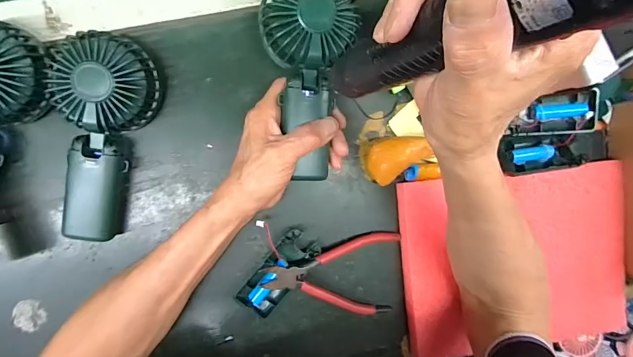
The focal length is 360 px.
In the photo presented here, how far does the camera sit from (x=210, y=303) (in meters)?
0.379

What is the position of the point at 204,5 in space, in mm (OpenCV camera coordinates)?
(-106, -162, 342)

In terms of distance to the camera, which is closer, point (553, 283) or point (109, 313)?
point (109, 313)

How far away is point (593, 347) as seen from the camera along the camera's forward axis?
681mm

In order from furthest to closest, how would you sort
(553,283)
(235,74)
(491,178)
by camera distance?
(553,283)
(235,74)
(491,178)

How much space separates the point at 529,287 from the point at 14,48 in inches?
18.63

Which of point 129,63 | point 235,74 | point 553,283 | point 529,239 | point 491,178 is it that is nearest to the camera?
point 491,178

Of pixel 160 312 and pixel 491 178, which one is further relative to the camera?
pixel 160 312

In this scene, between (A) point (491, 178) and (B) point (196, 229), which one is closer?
(A) point (491, 178)

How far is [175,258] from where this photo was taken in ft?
1.047

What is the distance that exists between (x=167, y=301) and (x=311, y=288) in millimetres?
135

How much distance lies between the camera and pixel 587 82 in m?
0.256

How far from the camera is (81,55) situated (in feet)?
0.992

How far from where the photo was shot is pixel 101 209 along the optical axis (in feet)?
1.102

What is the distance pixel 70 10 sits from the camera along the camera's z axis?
1.104 ft

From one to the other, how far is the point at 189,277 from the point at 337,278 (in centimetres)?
15.4

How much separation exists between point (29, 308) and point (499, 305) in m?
0.437

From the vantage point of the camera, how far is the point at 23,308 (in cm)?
34.7

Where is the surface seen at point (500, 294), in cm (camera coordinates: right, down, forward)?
(15.8, 9.9, 31.3)

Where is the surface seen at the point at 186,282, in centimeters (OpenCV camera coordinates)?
(-11.8, 9.4, 32.9)

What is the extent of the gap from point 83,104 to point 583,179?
1.616ft

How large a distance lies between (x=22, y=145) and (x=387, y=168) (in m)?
0.350

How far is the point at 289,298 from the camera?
0.391 metres
